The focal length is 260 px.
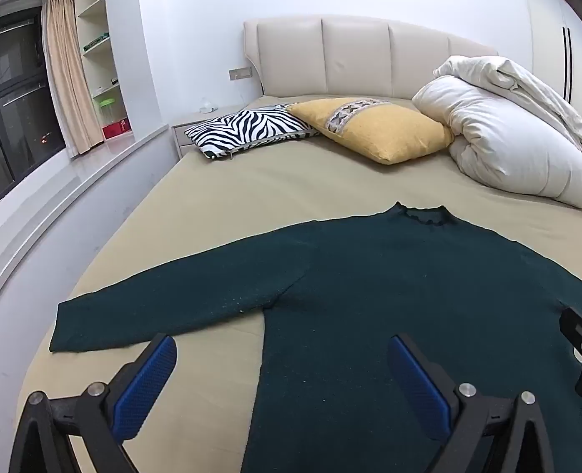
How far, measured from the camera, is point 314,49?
1322 mm

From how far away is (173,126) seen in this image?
1.603 meters

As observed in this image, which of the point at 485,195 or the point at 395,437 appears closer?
the point at 395,437

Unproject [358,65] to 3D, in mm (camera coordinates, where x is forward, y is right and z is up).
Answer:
(1326, 441, 1115)

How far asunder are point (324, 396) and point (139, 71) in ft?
6.933

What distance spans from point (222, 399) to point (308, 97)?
166.0 centimetres

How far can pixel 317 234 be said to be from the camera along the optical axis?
1.205 ft

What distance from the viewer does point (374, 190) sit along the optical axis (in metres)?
0.474

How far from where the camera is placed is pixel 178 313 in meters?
0.266

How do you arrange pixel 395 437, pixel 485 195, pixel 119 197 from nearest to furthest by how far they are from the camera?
1. pixel 395 437
2. pixel 485 195
3. pixel 119 197

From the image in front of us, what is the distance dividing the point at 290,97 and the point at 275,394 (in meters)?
1.715

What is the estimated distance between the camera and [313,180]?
0.516m

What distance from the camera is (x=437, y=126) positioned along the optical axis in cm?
61.2

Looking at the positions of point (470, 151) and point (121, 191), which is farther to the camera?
point (121, 191)

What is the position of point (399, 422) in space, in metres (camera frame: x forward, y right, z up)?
(0.166, 0.100, -0.163)

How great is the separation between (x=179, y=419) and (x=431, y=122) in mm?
853

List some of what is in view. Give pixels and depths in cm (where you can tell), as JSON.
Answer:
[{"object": "beige bed sheet", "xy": [239, 188], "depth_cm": 50.3}, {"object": "window ledge", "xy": [51, 193]}, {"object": "dark green long-sleeved sweater", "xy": [385, 297], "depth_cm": 27.8}]

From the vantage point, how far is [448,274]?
0.297 m
